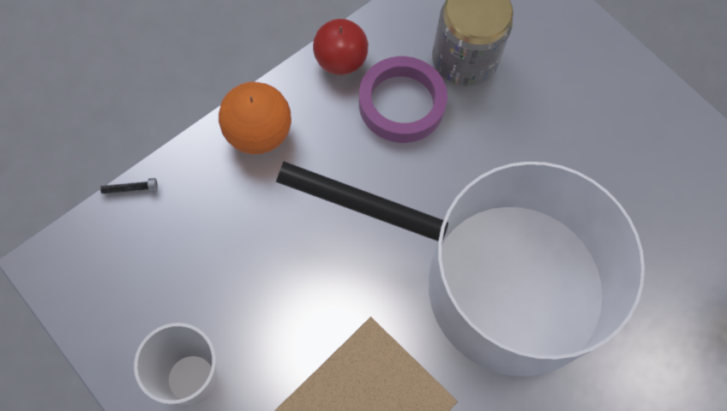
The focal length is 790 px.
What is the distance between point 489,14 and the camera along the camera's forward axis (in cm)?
88.1

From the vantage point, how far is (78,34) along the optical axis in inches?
81.15

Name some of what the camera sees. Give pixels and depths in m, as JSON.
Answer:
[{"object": "jar", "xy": [471, 39], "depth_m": 0.874}, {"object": "pot", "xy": [517, 262], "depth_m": 0.881}, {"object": "cup", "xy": [177, 365], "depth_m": 0.827}, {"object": "bolt", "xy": [130, 187], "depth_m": 0.891}]

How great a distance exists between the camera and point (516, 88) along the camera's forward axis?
3.172 ft

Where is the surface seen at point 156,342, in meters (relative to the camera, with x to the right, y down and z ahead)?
(-0.198, 0.131, 0.761)

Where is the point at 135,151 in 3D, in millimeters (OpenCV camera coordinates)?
(-559, -133, 1946)

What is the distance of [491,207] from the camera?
2.951ft

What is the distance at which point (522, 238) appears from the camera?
2.926 feet

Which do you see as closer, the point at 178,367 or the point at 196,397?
the point at 196,397

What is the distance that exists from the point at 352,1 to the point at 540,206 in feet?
4.500

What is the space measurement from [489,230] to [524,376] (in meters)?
0.164

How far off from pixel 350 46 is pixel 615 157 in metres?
0.337

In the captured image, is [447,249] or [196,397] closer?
[196,397]

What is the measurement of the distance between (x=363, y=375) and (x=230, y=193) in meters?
0.269

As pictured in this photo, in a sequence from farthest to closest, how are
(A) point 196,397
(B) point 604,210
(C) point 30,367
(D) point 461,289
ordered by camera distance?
(C) point 30,367
(D) point 461,289
(B) point 604,210
(A) point 196,397

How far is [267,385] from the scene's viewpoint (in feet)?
2.712

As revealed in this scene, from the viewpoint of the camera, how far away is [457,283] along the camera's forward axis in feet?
2.854

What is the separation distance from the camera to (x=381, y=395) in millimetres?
766
